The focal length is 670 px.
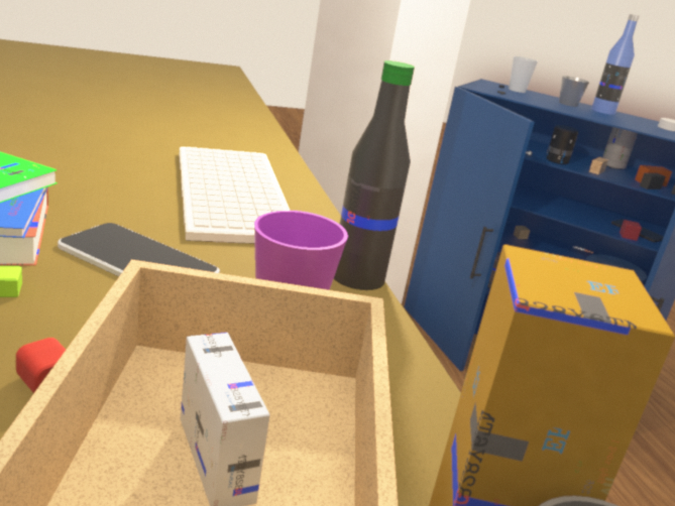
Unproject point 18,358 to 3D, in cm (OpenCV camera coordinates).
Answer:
(-22.7, 7.5, 47.7)

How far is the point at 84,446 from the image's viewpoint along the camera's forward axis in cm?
43.7

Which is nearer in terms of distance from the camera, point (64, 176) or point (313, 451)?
point (313, 451)

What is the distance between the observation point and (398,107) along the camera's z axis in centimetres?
63.5

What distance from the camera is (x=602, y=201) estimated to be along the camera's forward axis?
90.23 inches

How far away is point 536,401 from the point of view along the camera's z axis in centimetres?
30.9

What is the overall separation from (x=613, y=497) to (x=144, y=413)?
1.596m

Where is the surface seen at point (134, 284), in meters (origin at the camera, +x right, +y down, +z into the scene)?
(-0.153, 0.024, 0.506)

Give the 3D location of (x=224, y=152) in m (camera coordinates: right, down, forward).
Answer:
(-0.170, -0.151, 1.001)

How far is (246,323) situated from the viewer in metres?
0.533

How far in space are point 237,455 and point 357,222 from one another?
1.075ft

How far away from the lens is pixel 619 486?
176.6cm

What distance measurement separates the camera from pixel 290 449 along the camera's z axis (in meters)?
0.465

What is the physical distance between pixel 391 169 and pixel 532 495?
0.376m

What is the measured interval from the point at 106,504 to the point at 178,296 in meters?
0.171

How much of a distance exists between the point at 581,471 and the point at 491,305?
0.090 meters

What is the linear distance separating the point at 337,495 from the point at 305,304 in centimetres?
15.0

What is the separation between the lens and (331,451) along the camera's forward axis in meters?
0.470

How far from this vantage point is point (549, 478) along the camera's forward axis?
326 mm
